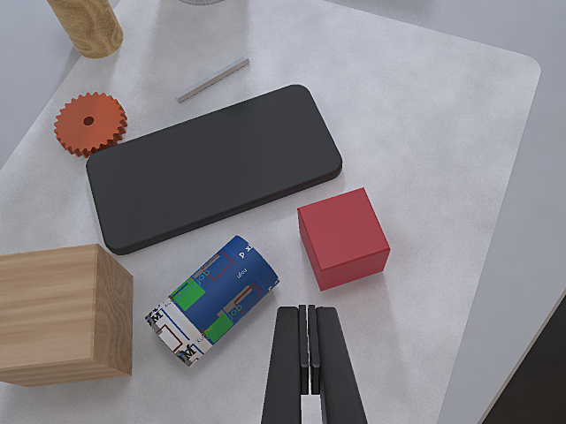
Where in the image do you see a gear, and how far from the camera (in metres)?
(90, 124), 0.337 metres

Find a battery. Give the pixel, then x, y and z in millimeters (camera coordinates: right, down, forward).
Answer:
[212, 300], at (-33, 42, 253)

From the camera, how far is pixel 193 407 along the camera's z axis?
0.867ft

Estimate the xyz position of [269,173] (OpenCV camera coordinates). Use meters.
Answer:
(-0.008, -0.022, 0.306)

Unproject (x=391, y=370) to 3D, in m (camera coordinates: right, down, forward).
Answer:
(0.054, 0.079, 0.266)

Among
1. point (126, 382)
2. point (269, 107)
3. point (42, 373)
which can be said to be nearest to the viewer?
point (42, 373)

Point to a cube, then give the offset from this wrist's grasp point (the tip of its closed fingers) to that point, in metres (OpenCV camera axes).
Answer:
(342, 238), offset (0.021, -0.019, 0.093)

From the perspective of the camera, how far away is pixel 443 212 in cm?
29.8

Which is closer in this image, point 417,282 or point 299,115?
point 417,282

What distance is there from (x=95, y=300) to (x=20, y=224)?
0.356 feet

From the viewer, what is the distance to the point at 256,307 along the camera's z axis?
283 mm

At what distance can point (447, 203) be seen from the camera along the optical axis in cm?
30.0

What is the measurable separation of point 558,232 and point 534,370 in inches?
32.82

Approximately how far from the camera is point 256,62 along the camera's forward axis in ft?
1.146

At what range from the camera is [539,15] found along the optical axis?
1.150 ft

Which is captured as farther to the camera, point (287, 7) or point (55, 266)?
point (287, 7)

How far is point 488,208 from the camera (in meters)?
0.298

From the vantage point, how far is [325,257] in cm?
25.5

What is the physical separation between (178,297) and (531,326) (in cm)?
17.8

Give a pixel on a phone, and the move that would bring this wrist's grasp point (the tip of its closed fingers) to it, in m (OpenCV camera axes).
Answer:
[210, 168], offset (-0.049, -0.058, 0.145)

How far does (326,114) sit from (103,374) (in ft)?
0.635
